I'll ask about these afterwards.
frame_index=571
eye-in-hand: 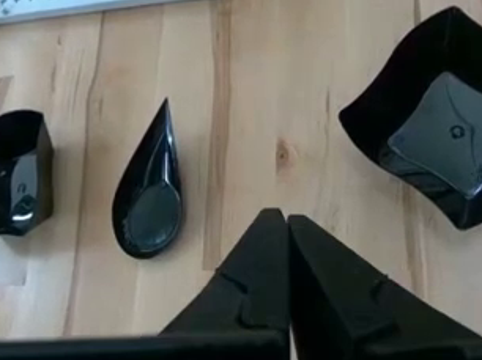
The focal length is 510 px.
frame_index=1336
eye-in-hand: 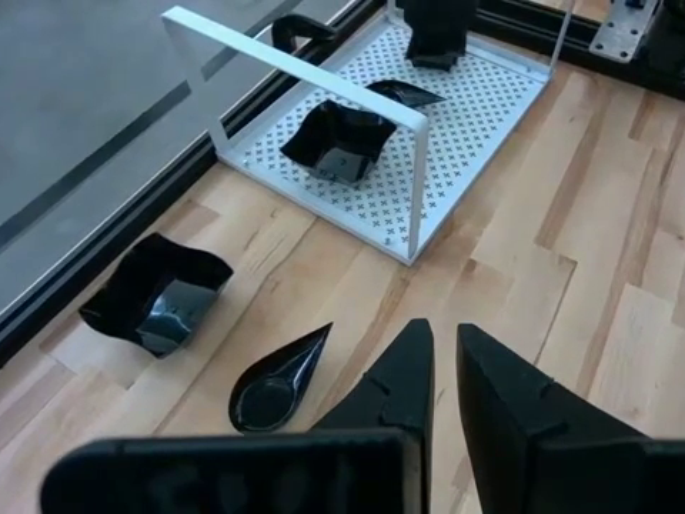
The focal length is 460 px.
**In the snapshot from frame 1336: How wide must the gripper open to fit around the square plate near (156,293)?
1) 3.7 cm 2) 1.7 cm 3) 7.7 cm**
3)

